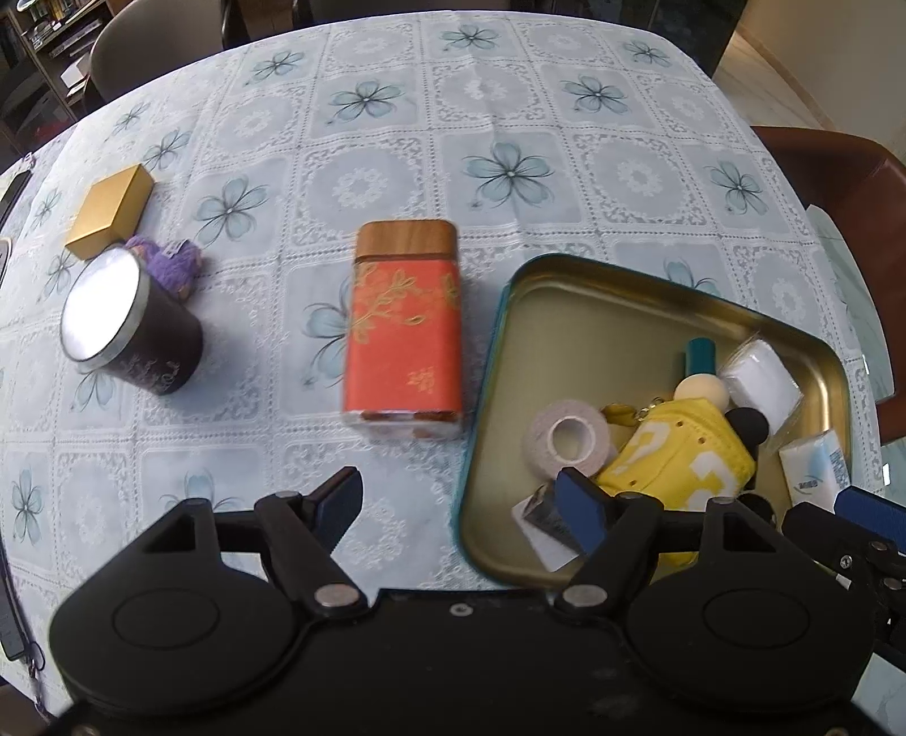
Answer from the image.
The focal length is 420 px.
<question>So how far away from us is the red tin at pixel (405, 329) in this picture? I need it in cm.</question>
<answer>around 21.3 cm</answer>
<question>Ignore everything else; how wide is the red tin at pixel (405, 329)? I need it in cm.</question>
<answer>around 5.8 cm</answer>
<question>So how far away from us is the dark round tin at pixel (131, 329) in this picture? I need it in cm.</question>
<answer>around 19.0 cm</answer>
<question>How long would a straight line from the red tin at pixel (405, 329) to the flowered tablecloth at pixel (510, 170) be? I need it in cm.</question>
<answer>around 20.0 cm</answer>
